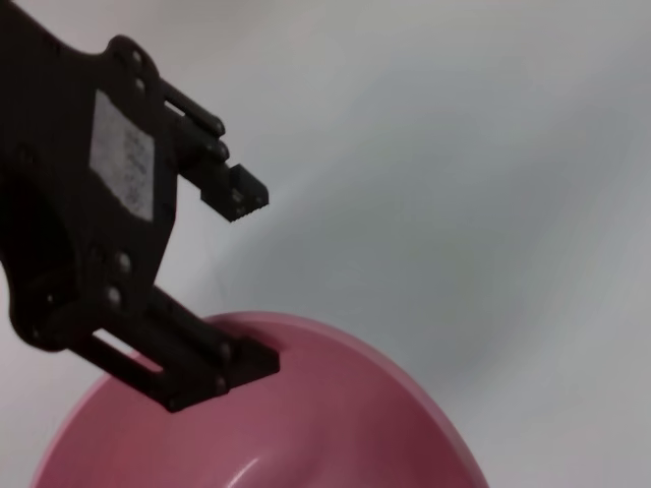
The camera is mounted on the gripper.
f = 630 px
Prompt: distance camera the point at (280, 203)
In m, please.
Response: 0.269 m.

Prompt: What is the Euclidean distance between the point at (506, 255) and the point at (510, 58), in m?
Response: 0.084 m.

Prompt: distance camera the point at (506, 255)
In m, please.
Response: 0.245 m.

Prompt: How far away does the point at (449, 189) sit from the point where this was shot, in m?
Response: 0.254 m.

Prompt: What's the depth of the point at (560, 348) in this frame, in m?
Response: 0.236 m.

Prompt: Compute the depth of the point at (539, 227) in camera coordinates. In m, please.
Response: 0.245 m.

